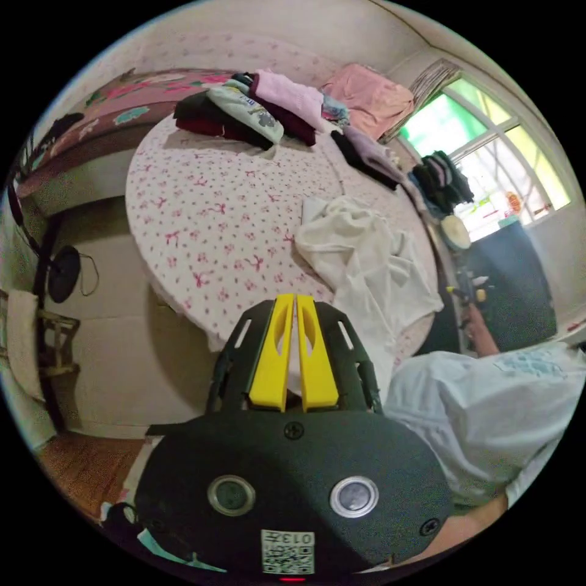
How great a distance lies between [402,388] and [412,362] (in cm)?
9.5

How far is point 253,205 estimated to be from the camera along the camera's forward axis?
300mm

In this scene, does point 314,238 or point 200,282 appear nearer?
point 200,282

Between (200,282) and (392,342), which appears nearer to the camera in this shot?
(200,282)

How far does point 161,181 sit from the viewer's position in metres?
0.223

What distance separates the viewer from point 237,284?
25.1 cm

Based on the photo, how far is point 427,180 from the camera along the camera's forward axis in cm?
70.1

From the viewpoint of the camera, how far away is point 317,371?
71mm

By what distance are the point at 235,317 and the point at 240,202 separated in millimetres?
214

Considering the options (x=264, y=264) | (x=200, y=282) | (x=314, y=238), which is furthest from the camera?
(x=314, y=238)

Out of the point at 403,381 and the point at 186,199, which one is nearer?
the point at 186,199

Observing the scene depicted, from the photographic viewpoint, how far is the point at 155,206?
212 mm

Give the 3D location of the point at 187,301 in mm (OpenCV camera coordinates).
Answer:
(-149, 7, 212)

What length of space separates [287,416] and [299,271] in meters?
0.271

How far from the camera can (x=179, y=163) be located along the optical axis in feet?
0.806

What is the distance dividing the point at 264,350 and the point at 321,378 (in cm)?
3.0

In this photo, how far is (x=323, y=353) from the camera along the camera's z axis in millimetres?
79

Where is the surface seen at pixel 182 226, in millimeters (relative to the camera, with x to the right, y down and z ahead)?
(-182, -114, 230)

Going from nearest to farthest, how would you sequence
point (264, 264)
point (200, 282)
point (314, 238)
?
point (200, 282) → point (264, 264) → point (314, 238)

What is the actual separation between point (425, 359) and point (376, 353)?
0.495ft

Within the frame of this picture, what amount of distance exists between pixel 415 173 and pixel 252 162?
1.076m

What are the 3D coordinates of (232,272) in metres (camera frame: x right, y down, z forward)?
(-0.095, -0.037, 0.252)

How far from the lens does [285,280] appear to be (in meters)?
0.290
